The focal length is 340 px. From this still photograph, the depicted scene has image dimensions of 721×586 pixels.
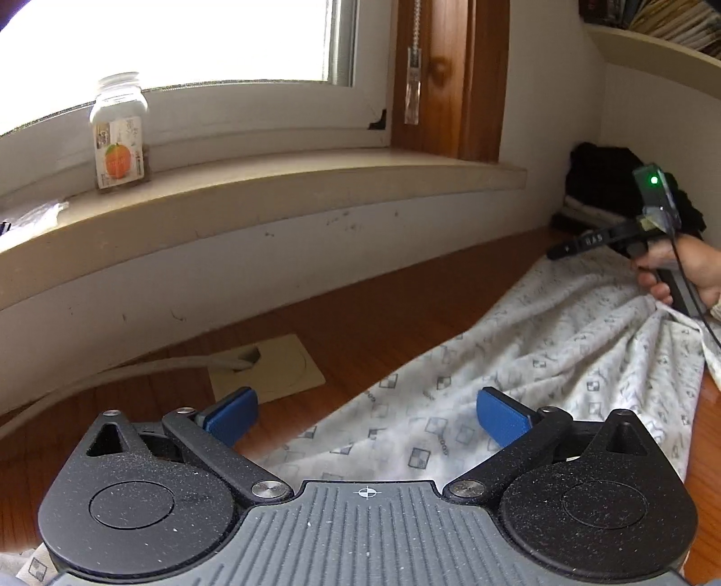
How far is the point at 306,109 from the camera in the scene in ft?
0.969

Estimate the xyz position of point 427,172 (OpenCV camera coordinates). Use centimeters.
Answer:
(4.9, -10.9, 25.6)

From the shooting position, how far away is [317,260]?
0.271 m

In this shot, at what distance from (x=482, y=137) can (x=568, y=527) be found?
0.370 metres

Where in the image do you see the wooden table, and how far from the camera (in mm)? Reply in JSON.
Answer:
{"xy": [383, 307], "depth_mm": 276}

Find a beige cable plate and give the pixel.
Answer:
[271,370]

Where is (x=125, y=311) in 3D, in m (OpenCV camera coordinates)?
(-0.158, 0.002, 0.181)

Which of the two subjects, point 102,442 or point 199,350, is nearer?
point 102,442

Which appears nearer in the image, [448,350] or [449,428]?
[449,428]

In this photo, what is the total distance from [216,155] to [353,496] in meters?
0.295

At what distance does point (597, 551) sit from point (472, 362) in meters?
0.171

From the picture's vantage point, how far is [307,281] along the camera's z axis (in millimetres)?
272

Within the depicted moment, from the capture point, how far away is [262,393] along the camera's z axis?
0.614ft

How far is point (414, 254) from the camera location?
1.136 ft

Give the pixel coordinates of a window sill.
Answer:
(271, 185)

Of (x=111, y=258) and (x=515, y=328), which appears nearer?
(x=111, y=258)

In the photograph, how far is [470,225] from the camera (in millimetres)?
396

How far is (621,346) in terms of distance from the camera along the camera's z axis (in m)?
0.222

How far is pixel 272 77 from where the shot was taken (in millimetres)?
278

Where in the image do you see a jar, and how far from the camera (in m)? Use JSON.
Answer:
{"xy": [120, 135], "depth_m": 0.156}

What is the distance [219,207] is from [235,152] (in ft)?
0.476
